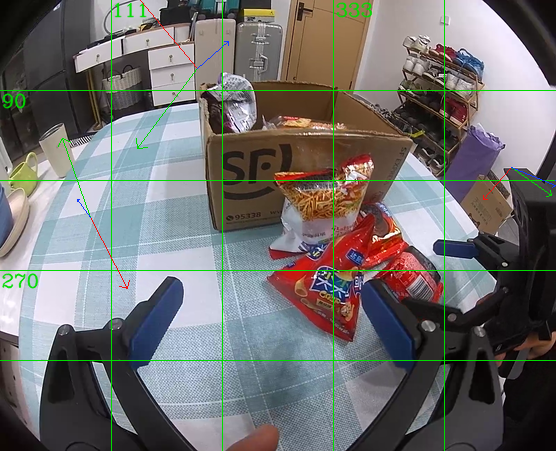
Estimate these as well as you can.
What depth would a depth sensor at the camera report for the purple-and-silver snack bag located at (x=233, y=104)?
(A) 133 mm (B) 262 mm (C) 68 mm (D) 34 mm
B
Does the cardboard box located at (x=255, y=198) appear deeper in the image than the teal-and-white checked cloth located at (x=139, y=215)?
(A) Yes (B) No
B
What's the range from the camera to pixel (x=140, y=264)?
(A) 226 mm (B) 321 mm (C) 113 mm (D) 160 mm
A
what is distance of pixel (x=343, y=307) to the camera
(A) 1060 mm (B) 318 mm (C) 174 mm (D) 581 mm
C
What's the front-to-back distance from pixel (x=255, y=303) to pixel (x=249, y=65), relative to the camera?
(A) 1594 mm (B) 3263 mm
A
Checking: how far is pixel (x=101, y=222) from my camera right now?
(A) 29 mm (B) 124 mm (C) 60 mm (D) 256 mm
D
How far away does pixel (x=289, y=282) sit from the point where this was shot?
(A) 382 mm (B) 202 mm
B
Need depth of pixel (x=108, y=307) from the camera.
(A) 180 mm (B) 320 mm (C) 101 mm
A
